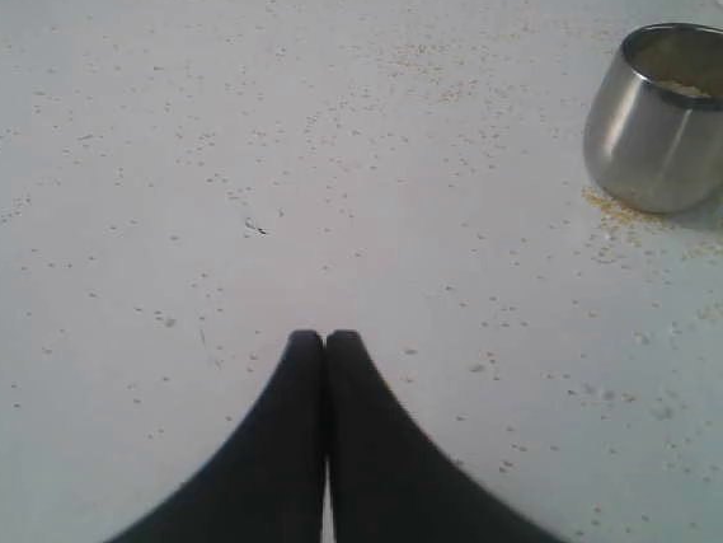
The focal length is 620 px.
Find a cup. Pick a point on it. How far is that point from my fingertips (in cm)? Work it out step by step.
Where the fingertips would meet: at (323, 376), depth: about 12.0 cm
Cup: at (661, 116), depth: about 28.2 cm
Ahead = object depth - fingertip depth = 28.2 - 12.0 = 16.2 cm
Right of the fingertips: about 15.3 cm
Down from the fingertips: about -7.4 cm
Straight-line distance = sqrt(ahead^2 + right^2 + down^2) = sqrt(16.2^2 + 15.3^2 + (-7.4)^2) = 23.5 cm
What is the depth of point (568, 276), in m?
0.298
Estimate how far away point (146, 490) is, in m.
0.232
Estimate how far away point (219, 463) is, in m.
0.074
